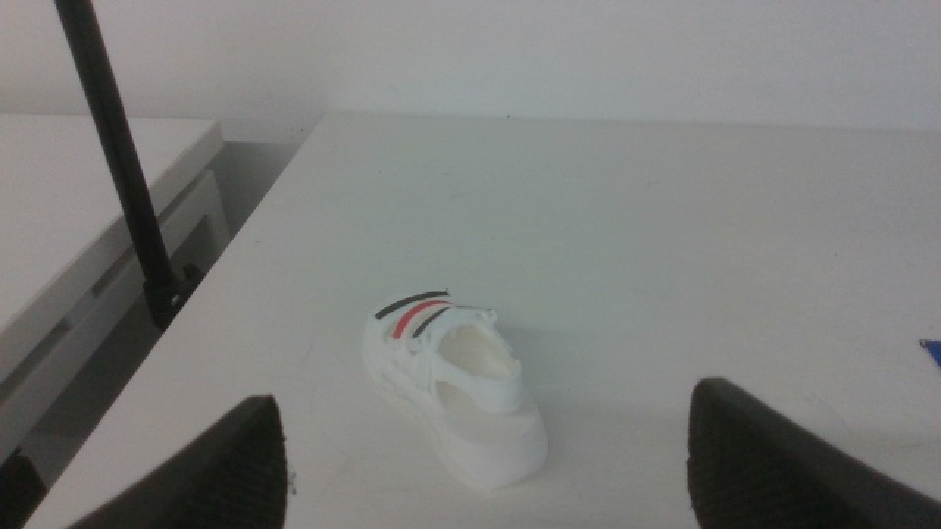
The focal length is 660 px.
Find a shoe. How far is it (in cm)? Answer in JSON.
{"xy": [455, 384], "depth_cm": 28.3}
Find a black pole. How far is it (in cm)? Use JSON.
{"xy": [118, 162], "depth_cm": 44.8}
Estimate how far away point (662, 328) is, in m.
0.385
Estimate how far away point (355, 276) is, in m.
0.428
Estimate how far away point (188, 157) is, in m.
0.562
